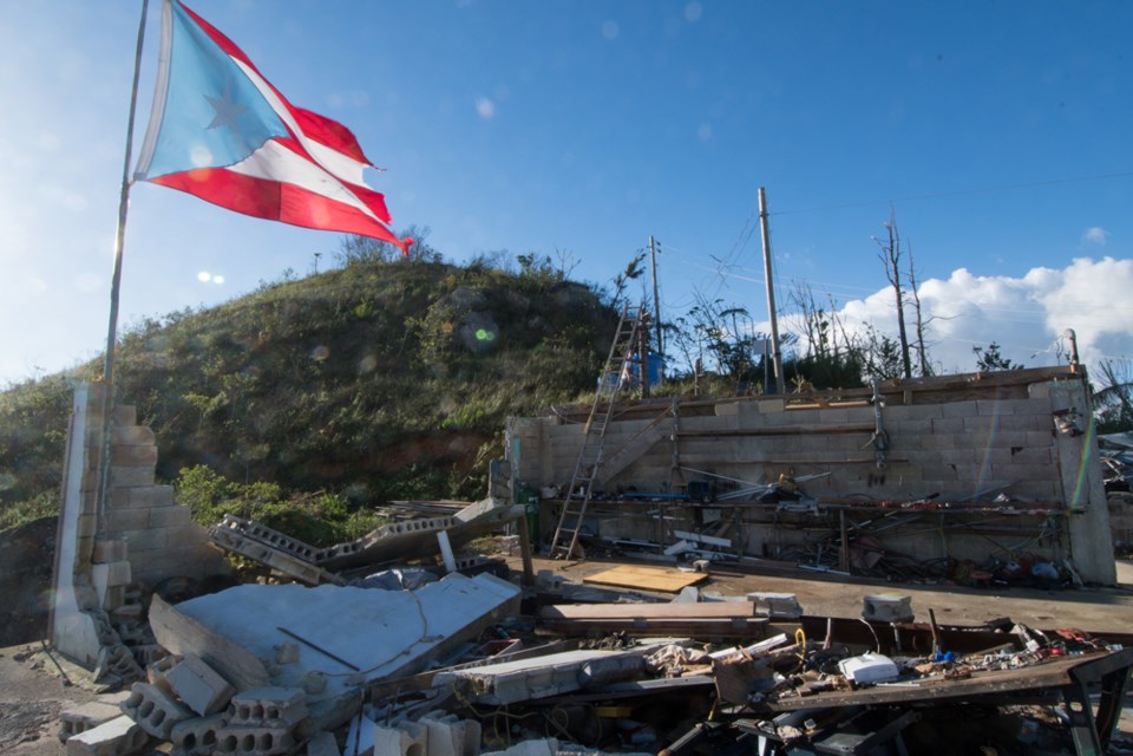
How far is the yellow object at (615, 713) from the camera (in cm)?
489.5
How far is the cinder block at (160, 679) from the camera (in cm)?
503.9
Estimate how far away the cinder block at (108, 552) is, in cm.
681.6
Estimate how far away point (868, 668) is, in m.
4.383
